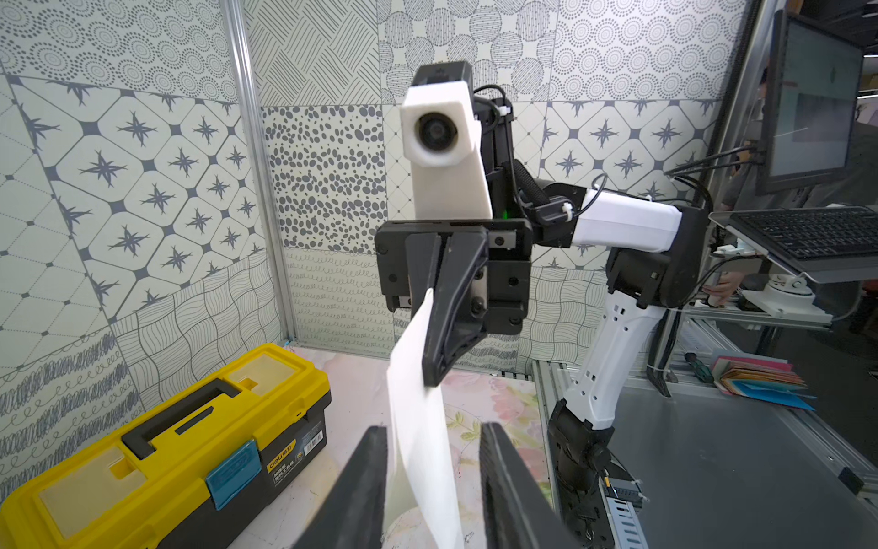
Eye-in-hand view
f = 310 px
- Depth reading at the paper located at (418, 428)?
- 117 mm
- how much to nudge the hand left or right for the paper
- 6 mm left
